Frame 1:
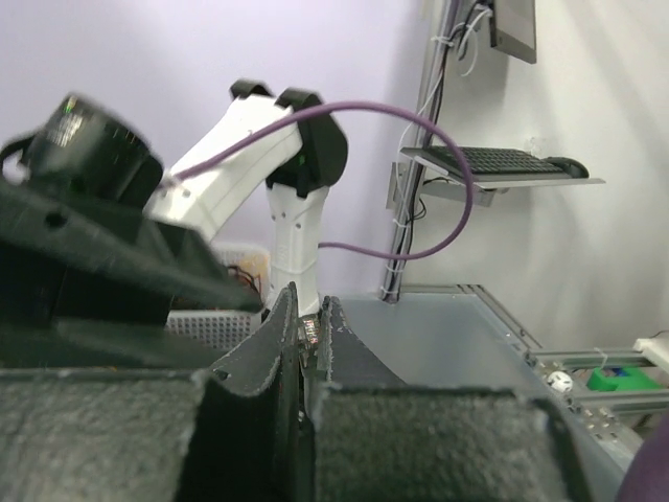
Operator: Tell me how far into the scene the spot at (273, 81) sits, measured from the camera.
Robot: ~29.6 inches
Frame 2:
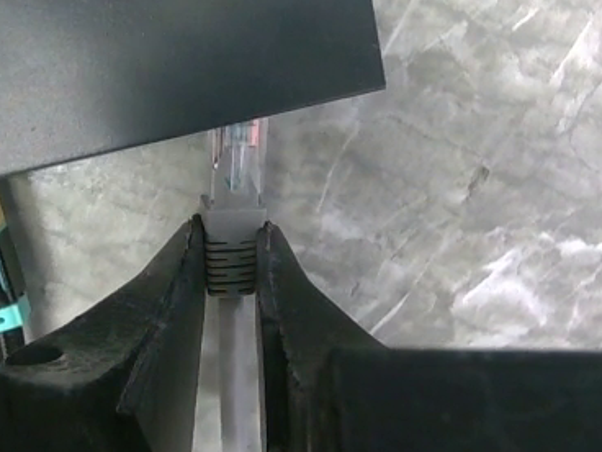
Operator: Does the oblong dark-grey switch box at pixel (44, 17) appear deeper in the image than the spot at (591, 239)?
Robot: No
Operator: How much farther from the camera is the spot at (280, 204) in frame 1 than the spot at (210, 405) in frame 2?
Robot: 12.1 inches
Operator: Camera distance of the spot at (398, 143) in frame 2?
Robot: ~5.9 inches
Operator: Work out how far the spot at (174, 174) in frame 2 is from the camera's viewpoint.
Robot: ~5.7 inches
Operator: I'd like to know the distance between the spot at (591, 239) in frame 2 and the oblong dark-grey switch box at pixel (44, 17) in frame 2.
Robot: ~5.4 inches
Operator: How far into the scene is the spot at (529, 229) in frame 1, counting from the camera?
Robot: ~42.3 inches
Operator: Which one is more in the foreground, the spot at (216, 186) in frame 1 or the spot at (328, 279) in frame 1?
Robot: The spot at (216, 186) in frame 1
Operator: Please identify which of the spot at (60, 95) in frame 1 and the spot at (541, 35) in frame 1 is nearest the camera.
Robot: The spot at (60, 95) in frame 1
